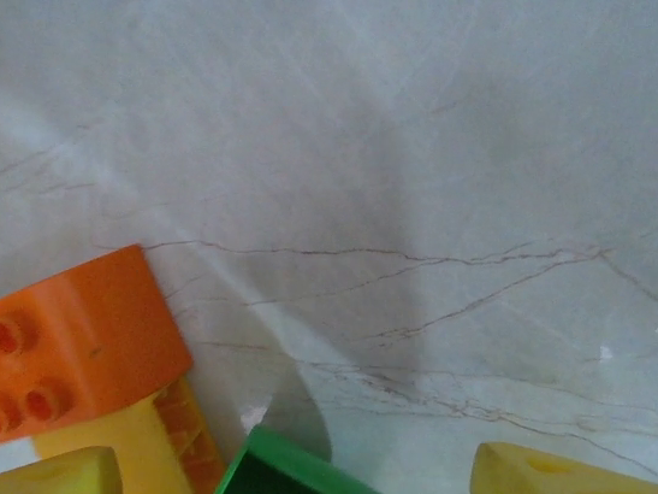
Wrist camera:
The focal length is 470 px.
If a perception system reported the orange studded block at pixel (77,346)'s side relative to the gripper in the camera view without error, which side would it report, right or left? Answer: left
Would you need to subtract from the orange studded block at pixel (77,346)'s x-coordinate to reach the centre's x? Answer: no
